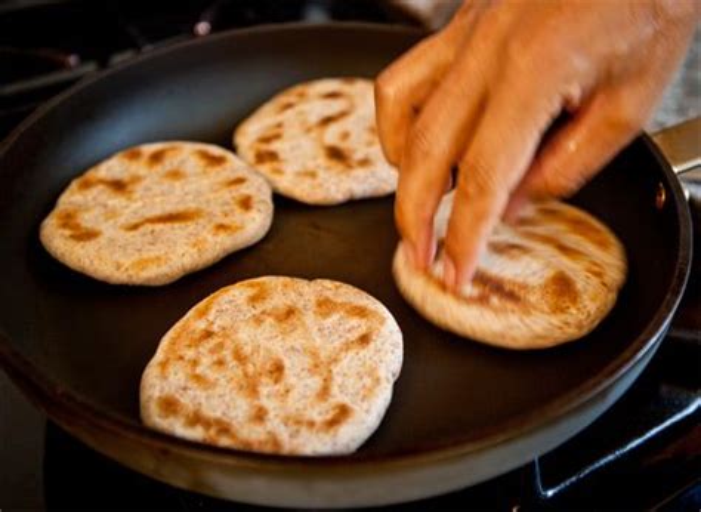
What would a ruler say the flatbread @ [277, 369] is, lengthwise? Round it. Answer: 10 cm
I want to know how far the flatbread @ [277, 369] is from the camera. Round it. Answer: 47 cm
